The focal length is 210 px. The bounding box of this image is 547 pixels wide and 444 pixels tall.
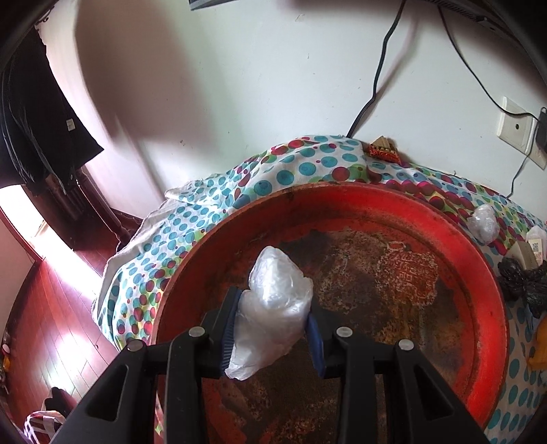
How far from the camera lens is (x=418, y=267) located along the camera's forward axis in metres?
0.181

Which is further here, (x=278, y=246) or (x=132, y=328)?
(x=132, y=328)

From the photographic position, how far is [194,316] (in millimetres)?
177

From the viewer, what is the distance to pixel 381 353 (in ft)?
0.198

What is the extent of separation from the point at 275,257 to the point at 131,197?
1.182 metres

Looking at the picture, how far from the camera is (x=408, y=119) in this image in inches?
10.18

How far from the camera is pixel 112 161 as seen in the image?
776 millimetres

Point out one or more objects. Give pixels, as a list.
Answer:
- crumpled clear plastic bag (277, 290)
- worn red round tray (479, 273)
- black bag (523, 280)

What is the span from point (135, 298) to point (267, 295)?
0.342m

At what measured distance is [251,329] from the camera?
3.70 inches

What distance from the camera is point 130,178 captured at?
2.706ft

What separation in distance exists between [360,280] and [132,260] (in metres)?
0.460

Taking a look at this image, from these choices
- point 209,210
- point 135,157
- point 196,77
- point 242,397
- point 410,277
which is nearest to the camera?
point 242,397

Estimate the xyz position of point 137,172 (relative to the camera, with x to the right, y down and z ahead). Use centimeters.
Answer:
(-57.4, -27.5, 75.5)

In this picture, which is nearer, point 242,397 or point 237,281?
point 242,397

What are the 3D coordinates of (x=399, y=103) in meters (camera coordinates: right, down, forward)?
(0.214, -0.220, 0.246)

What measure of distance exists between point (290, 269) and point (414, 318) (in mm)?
141

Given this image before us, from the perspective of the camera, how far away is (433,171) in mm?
282
